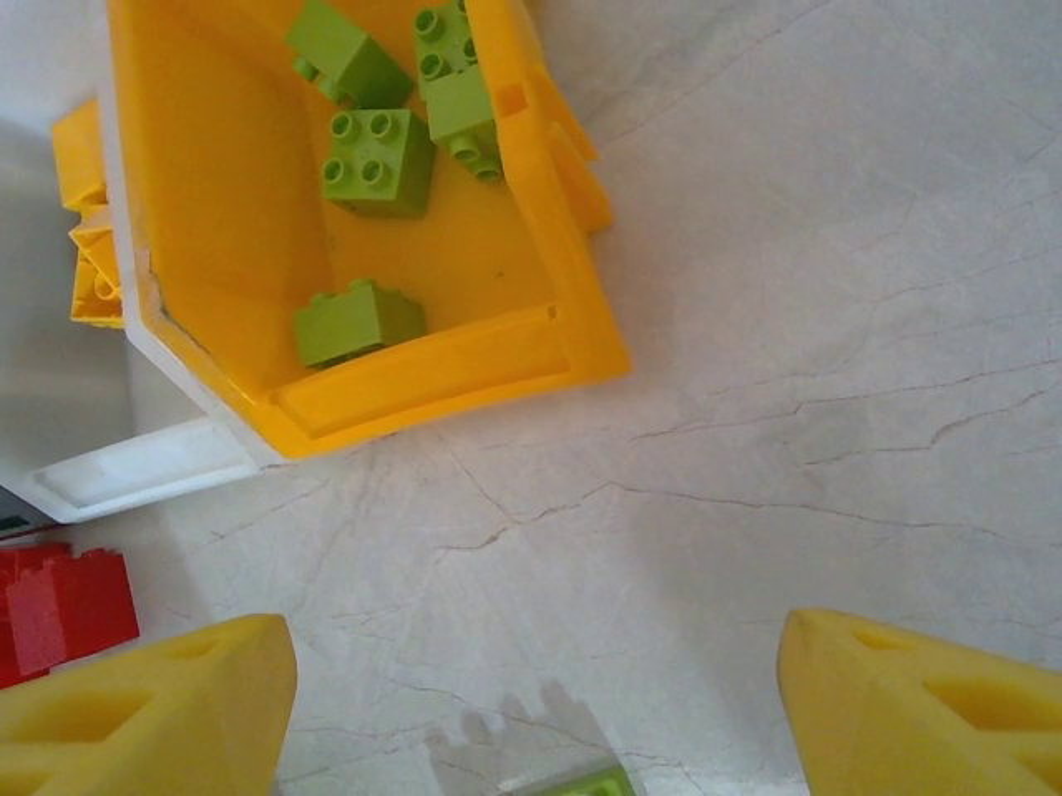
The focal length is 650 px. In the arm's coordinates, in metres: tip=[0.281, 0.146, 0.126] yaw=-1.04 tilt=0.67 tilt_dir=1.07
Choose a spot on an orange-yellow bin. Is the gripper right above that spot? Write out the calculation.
Orange-yellow bin: at (447, 368)
Going straight down, the gripper lands at: (676, 550)
Offset right in the picture ≈ -0.056 m
Offset up in the picture ≈ 0.053 m
Picture right, in the arm's axes = (cos(yaw), sin(yaw)) = (cos(-1.04), sin(-1.04)) = (0.506, -0.862)
Picture up, in the arm's axes = (-sin(yaw), cos(yaw)) = (0.862, 0.506)
Move = offset right × picture right + offset up × picture up = -0.056 × (0.506, -0.862) + 0.053 × (0.862, 0.506) = (0.017, 0.075) m
New position = tip + move = (0.281, 0.146) + (0.017, 0.075) = (0.298, 0.221) m
Length of the move = √(0.017² + 0.075²) = 0.077 m
Lined up (within 0.02 m)? 0.077 ≥ 0.02, so no
